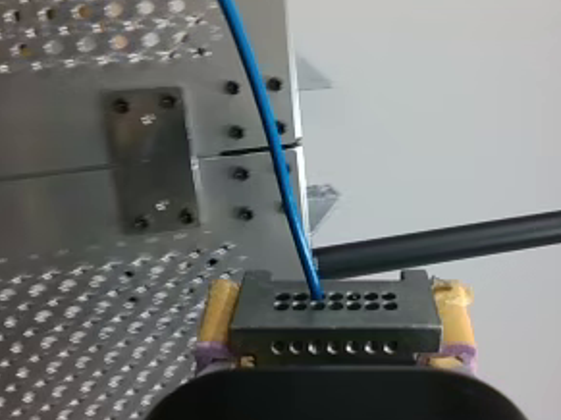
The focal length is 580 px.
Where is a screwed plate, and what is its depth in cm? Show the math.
Pixel: (151, 160)
Endpoints: (141, 89), (160, 230)
Size in the image = √((160 - 141)² + (230 - 89)²) = 142 px
Physical size ≈ 9.7 cm
Distance = focal length · physical size / size in the image = 580 · 9.7 / 142 = 39.6 cm
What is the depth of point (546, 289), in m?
0.535
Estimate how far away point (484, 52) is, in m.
0.465
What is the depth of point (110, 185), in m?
0.400
